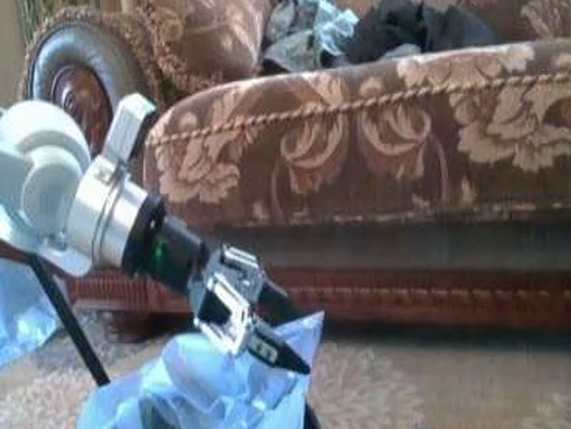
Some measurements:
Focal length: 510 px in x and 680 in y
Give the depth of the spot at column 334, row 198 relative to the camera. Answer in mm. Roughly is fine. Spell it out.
Nine hundred eighty-nine millimetres.
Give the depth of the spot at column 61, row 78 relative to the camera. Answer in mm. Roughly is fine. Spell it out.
One thousand one hundred ninety-five millimetres.
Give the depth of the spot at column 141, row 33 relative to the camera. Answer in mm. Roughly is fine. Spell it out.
One thousand one hundred ninety-eight millimetres.
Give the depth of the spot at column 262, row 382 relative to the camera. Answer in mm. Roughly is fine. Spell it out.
Five hundred sixteen millimetres.
